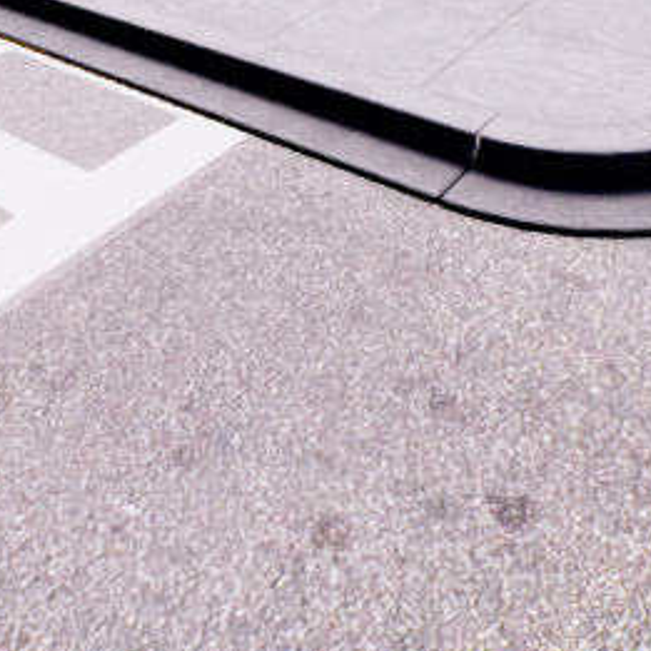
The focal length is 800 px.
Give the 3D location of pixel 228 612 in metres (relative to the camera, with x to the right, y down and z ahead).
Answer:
(-0.35, 0.92, 2.86)

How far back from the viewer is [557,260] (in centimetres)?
424

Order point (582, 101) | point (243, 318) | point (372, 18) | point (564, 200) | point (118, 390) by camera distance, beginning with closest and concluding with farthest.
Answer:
point (118, 390)
point (243, 318)
point (564, 200)
point (582, 101)
point (372, 18)

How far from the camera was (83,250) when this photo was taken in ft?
13.6

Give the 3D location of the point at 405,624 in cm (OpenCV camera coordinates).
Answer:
(23, 93, 288)

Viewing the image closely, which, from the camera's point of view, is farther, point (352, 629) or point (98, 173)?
point (98, 173)

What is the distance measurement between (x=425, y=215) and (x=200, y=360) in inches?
62.3

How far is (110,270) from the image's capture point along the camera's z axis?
4.03 meters

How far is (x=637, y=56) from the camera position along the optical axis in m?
5.37

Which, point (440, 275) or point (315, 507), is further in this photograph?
point (440, 275)

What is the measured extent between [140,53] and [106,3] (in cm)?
62

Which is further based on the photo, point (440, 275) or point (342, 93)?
point (342, 93)

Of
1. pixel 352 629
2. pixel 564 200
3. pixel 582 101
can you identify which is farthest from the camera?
pixel 582 101

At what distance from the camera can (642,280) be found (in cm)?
415

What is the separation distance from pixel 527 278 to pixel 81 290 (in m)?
2.22

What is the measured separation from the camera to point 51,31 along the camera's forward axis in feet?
19.6

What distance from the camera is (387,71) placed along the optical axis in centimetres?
515

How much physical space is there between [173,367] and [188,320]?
300 millimetres

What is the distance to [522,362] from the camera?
12.2ft

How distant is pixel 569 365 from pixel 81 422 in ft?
6.93

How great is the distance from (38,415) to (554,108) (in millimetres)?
3410

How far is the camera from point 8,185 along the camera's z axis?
453 centimetres

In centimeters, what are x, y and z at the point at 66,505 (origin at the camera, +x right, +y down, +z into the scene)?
(-99, 65, 309)
